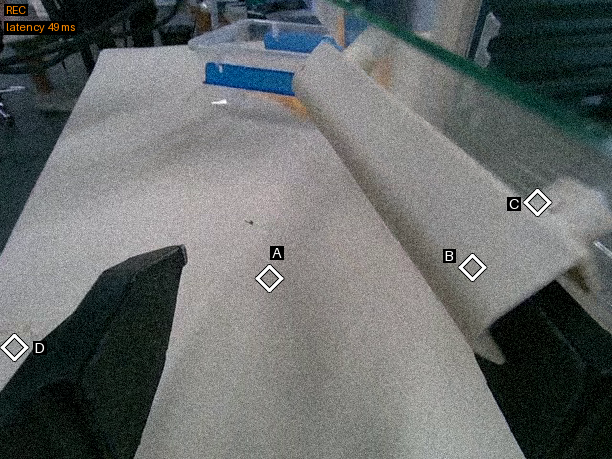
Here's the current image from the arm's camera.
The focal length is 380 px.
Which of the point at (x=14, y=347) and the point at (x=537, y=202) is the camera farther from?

point at (x=14, y=347)

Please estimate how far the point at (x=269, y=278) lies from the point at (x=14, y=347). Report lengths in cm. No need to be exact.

12

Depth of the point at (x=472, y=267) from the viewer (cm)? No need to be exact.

7

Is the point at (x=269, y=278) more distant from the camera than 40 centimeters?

No.

